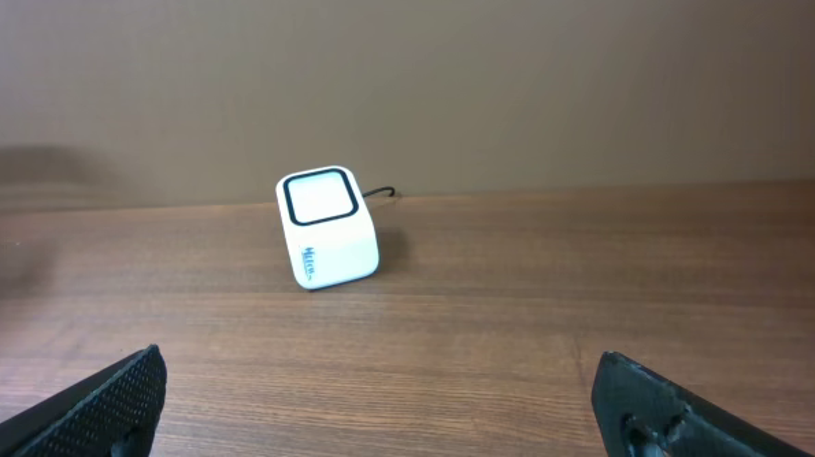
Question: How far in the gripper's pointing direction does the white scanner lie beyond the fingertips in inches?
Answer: 13.7 inches

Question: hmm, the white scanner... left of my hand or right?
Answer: left

